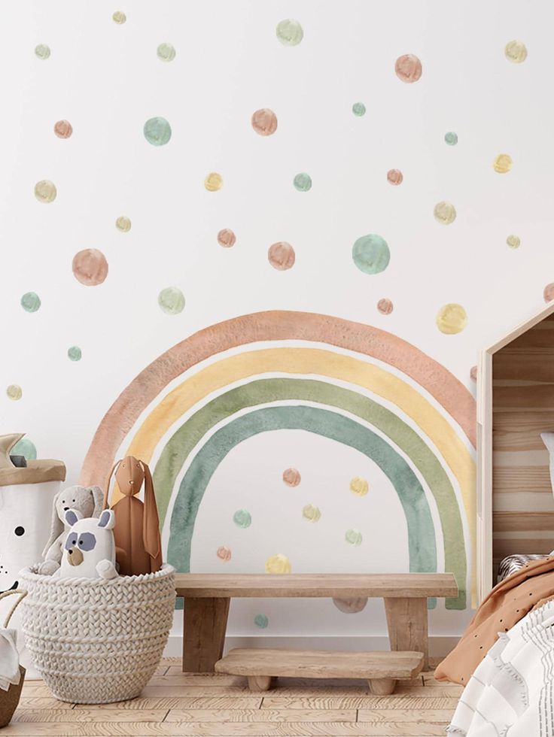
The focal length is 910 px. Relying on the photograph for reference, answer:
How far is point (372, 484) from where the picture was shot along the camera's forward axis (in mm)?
2627

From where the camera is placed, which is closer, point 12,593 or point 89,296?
point 12,593

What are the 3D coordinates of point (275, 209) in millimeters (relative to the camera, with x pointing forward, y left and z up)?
(2680, 6, 467)

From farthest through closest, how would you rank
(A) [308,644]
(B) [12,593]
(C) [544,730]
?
(A) [308,644] > (B) [12,593] > (C) [544,730]

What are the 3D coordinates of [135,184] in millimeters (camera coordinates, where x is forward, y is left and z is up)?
(2709, 421, 545)

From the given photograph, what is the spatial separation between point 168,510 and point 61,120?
1199 mm

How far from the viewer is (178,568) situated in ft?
8.68

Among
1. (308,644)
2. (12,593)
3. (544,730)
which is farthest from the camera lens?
(308,644)

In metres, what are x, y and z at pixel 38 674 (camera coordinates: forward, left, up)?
(2.44, 0.64, -0.82)

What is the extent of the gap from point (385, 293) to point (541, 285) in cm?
45

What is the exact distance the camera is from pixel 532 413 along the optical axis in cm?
259

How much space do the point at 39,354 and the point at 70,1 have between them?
1.06m

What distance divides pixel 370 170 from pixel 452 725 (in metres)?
1.57

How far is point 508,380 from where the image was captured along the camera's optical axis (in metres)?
2.59

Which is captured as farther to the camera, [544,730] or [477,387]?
[477,387]

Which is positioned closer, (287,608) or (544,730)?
(544,730)

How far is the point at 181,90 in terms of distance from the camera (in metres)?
2.70

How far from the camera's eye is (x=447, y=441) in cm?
262

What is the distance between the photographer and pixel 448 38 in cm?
266

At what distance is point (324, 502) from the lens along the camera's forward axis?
2633mm

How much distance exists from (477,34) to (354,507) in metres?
1.42

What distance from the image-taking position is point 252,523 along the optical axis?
264cm

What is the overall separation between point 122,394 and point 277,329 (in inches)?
19.4
